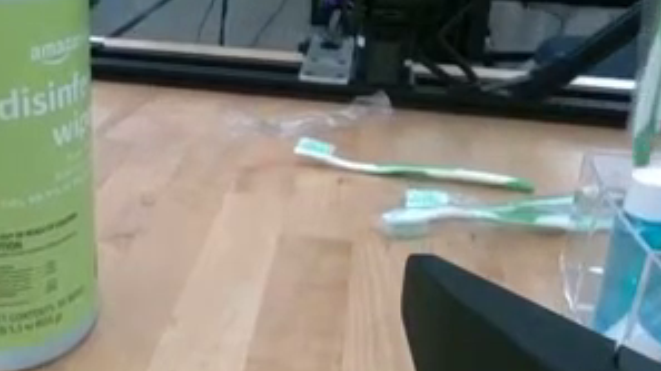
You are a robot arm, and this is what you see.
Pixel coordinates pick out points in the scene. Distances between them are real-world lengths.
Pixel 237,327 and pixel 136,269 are 81 mm apart.
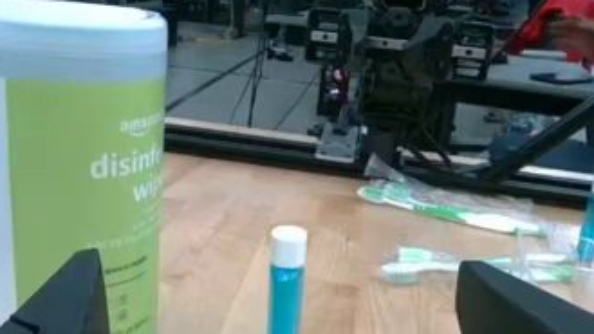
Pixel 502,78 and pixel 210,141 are 810 mm apart.
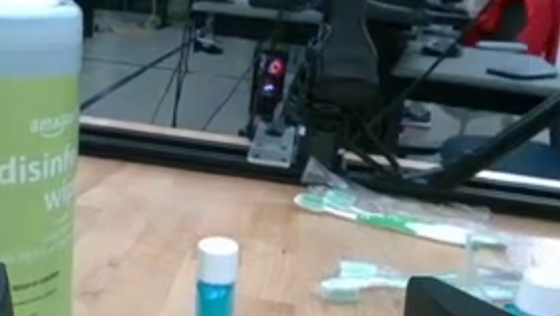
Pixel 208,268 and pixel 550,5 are 3723 mm apart.
